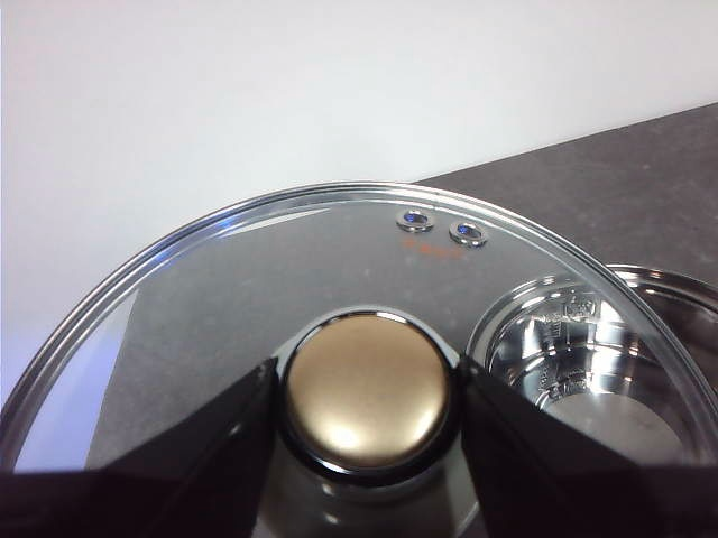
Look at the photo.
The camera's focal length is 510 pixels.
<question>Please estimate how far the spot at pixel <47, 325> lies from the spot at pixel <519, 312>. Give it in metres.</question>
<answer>roughly 0.905 metres</answer>
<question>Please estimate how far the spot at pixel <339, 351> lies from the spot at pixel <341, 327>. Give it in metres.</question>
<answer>roughly 0.007 metres</answer>
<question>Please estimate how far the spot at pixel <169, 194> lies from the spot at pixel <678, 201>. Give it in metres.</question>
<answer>roughly 0.765 metres</answer>
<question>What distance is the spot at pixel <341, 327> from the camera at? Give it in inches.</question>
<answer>4.8 inches from the camera.</answer>
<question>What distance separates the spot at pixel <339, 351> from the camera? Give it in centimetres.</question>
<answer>Close to 11.8 centimetres.</answer>
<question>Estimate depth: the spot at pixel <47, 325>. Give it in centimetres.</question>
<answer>Looks like 93.7 centimetres.</answer>
